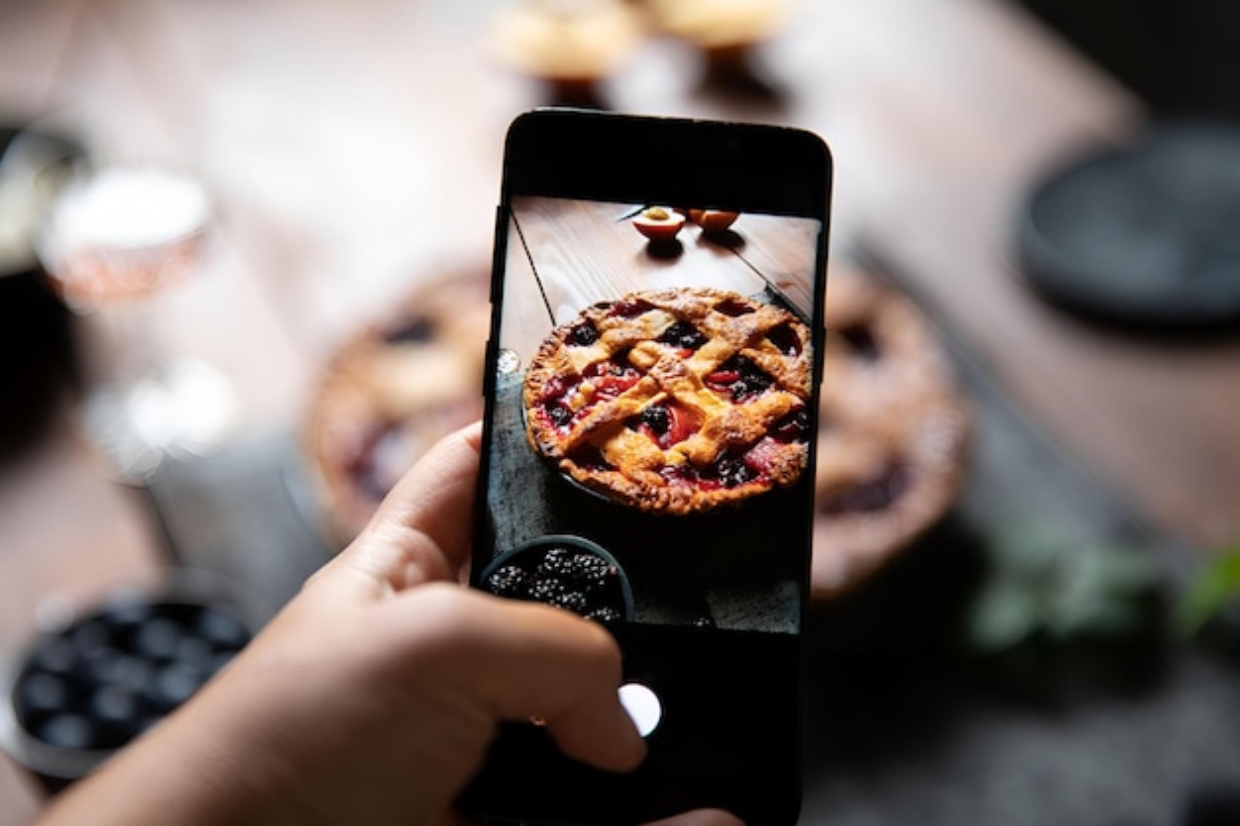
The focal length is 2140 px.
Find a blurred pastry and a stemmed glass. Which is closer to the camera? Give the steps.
Blurred pastry: pixel (880, 430), depth: about 82.6 cm
Stemmed glass: pixel (119, 313), depth: about 95.6 cm
Compare the depths: 82.6 < 95.6
Closer: blurred pastry
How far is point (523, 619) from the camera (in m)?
0.443
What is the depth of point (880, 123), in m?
1.102
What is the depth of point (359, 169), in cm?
109.2
